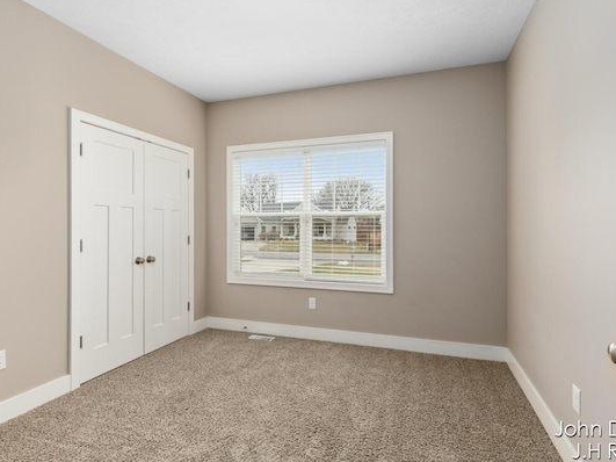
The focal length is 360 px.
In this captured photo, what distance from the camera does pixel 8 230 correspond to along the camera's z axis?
2364mm

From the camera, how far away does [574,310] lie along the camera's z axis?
1.76 meters

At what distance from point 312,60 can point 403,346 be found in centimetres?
285

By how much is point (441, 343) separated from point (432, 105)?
228 cm

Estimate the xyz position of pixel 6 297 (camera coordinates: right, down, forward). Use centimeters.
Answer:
(-194, 43, 236)

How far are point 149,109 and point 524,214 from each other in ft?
11.2

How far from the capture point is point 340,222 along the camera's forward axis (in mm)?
3861

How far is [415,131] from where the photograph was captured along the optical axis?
11.5 feet

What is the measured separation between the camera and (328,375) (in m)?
2.98

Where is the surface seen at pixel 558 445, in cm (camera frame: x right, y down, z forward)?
(136, 116, 195)

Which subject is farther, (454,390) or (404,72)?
(404,72)

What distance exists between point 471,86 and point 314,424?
3.13 meters

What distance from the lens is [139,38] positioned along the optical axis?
2900mm

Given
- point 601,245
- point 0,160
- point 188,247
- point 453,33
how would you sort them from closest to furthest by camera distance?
point 601,245, point 0,160, point 453,33, point 188,247

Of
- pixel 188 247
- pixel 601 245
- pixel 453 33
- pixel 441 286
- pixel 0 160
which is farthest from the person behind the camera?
pixel 188 247

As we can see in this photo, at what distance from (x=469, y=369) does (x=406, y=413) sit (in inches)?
39.9

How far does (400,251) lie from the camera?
3.58m

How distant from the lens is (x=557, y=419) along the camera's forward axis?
200 centimetres

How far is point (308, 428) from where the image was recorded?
2.20 meters

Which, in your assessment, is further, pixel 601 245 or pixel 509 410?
pixel 509 410

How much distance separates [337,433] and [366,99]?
3.00 m

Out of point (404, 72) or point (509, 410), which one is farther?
point (404, 72)

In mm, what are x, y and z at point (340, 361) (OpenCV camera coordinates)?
(296, 1179, 3277)
